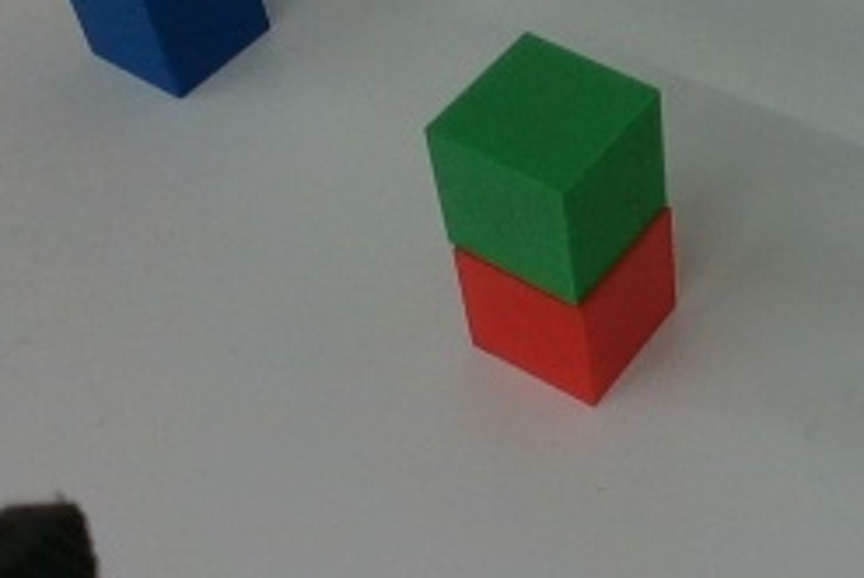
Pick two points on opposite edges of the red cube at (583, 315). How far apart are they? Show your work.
Real span ≈ 6.7 cm
Endpoints: (473, 338), (675, 297)
Span in the image = √((675 - 473)² + (338 - 297)²) = 206 px
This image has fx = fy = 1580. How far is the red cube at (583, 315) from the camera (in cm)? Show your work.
Distance from the camera = focal length · real span / span in the image = 1580 · 6.7 / 206 = 51.4 cm
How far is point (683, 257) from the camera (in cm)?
55.1
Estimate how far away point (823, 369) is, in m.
0.517
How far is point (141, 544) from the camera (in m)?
0.479
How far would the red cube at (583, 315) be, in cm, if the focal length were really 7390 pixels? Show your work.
Distance from the camera = focal length · real span / span in the image = 7390 · 6.7 / 206 = 240.4 cm
